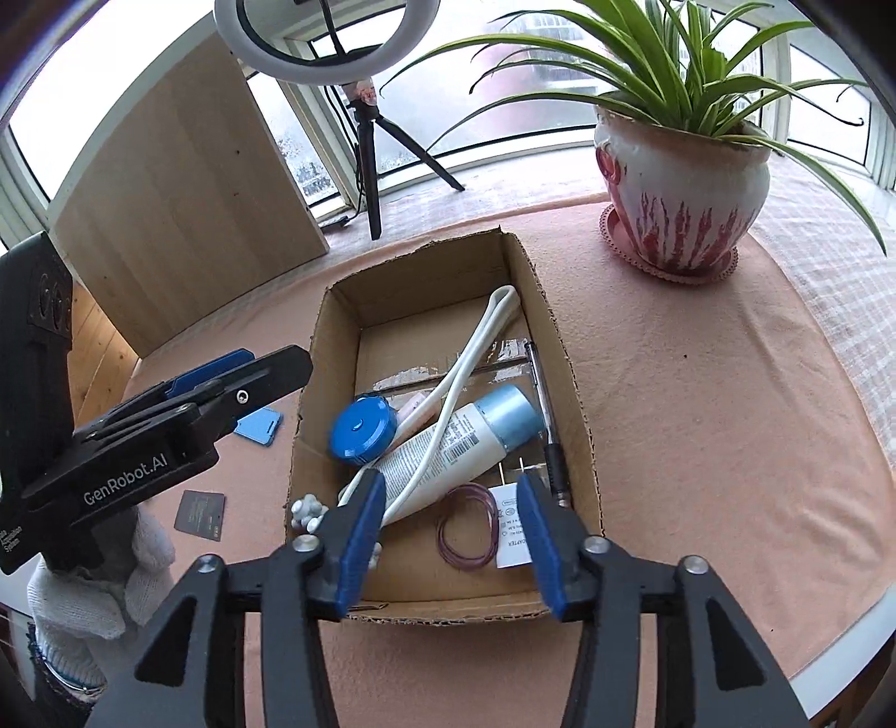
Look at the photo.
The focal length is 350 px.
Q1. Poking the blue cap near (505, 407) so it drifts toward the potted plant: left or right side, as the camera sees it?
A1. Left.

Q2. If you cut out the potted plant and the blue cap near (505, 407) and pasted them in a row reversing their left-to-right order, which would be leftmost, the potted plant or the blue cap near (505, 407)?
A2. The potted plant.

